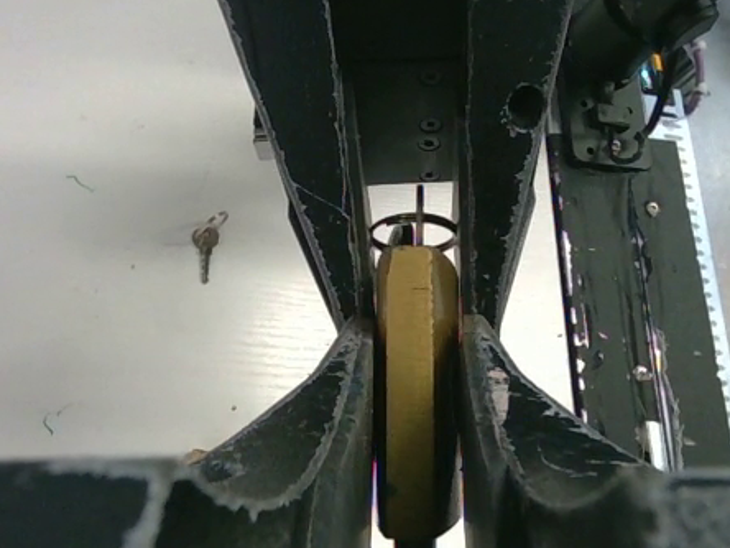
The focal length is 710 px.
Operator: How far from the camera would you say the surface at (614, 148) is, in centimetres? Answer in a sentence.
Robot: In camera coordinates, the surface at (614, 148) has a depth of 51.1 centimetres.
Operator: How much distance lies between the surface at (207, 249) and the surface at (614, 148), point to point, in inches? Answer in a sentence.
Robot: The direct distance between the surface at (207, 249) and the surface at (614, 148) works out to 11.8 inches.
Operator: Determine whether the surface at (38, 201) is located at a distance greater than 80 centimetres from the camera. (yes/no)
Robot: No.
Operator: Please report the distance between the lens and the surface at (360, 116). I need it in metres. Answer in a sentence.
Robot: The estimated depth of the surface at (360, 116) from the camera is 0.176 metres.
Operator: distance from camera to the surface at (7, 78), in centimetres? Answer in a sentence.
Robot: In this image, the depth of the surface at (7, 78) is roughly 43.1 centimetres.
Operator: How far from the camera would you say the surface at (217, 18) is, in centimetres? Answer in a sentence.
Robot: The z-distance from the camera to the surface at (217, 18) is 47.7 centimetres.
